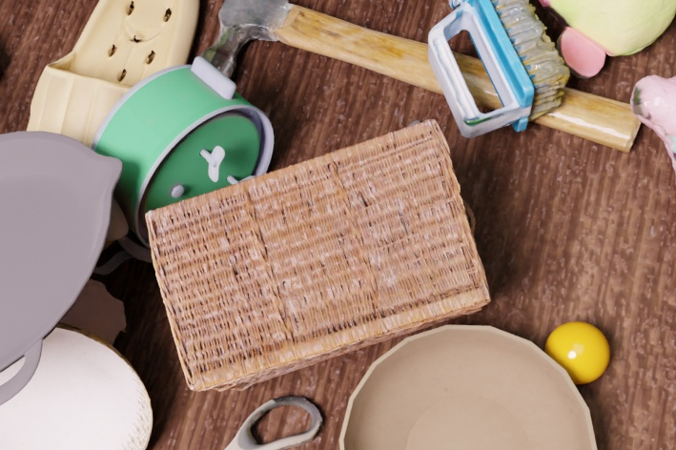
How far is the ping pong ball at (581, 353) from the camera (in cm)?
55.7
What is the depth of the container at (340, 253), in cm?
56.1
